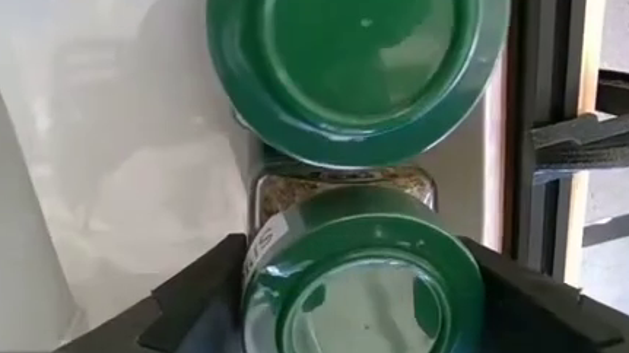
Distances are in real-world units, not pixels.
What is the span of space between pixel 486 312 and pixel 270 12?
0.064 meters

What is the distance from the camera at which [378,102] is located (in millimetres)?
77

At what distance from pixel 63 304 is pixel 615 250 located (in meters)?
1.480

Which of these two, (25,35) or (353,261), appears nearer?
(353,261)

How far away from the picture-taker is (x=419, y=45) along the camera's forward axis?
0.075 metres

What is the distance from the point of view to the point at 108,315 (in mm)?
189

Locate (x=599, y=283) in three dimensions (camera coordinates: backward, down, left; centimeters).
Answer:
(-134.4, 30.4, -80.7)

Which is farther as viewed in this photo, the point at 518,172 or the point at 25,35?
the point at 518,172

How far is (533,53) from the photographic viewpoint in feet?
0.591

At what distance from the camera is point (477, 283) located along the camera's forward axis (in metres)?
0.085

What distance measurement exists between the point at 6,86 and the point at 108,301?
0.291 feet

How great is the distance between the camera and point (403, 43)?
0.075 meters

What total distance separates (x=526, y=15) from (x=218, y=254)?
0.150m

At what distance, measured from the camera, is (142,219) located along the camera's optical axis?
0.181 metres

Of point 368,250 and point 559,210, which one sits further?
point 559,210

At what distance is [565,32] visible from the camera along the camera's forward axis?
178 mm

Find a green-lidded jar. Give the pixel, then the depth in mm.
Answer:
[361, 307], 83 mm

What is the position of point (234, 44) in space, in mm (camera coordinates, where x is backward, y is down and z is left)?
(-75, -21, 13)
